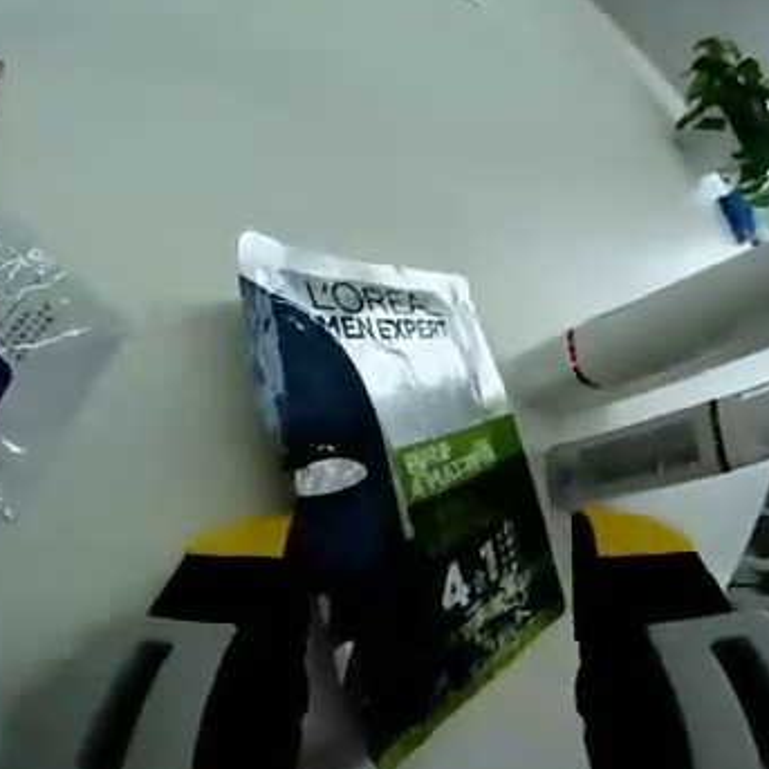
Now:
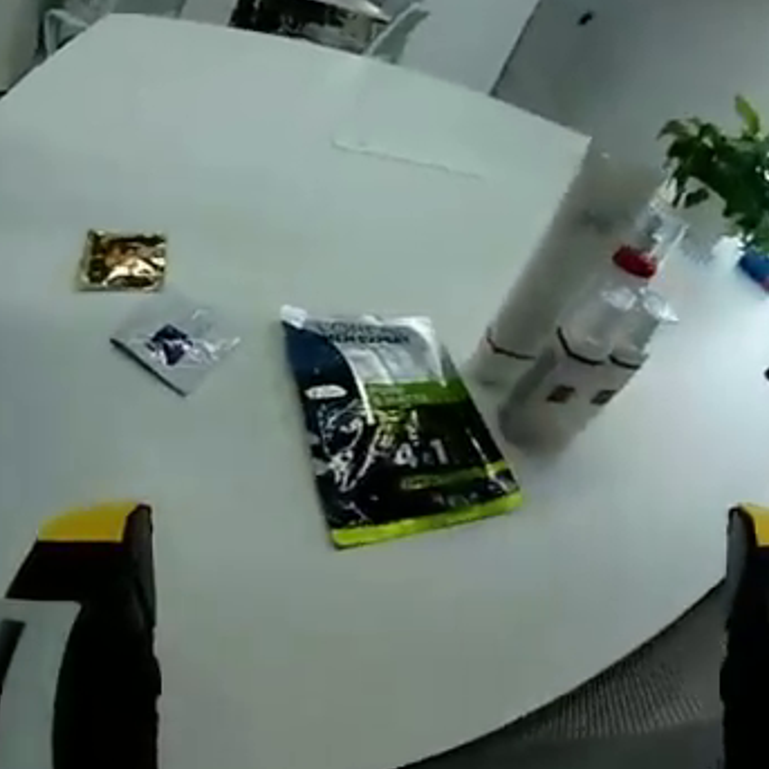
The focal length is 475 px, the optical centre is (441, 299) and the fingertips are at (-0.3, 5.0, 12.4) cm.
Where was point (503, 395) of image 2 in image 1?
[561, 437]
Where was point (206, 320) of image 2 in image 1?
[36, 299]
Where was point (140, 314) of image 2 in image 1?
out of view
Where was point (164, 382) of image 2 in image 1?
out of view
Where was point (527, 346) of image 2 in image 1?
[618, 379]
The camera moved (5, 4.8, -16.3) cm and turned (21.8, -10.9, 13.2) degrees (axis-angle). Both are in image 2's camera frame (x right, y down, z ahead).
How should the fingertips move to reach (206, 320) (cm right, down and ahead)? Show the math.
Match in image 1: (36, 299)
Lens distortion: noticeable, but triangulation still works here
With the camera's turn undone = (36, 299) rotated by (-21.8, 10.9, -13.2) degrees = (169, 559)
Parallax in y = 559 - 320 = 239 px
Pixels from centre = 559 - 299 = 260 px
Depth = (focal length * move down - pixels from centre * move ahead) / parallax = (475 * 4.8 - 260 * (-16.3)) / 239 = (2280 - (-4238)) / 239 = 6518 / 239 = 27.3 cm
Right of the camera ~ -14.9 cm
Down from the camera ~ 1.3 cm
Offset = (right, down, depth) - fingertips = (-14.9, 1.3, 27.3) - (-0.3, 5.0, 12.4) = (-14.6, -3.7, 14.9) cm
Between the fingers? no
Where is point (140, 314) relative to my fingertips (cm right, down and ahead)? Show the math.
Match in image 1: out of view, so can't triangulate
Depth by eye ~ 25.1 cm
Right of the camera ~ -18.7 cm
Down from the camera ~ 1.0 cm
Offset = (right, down, depth) - fingertips = (-18.7, 1.0, 25.1) - (-0.3, 5.0, 12.4) = (-18.4, -4.0, 12.7) cm
Between the fingers? no
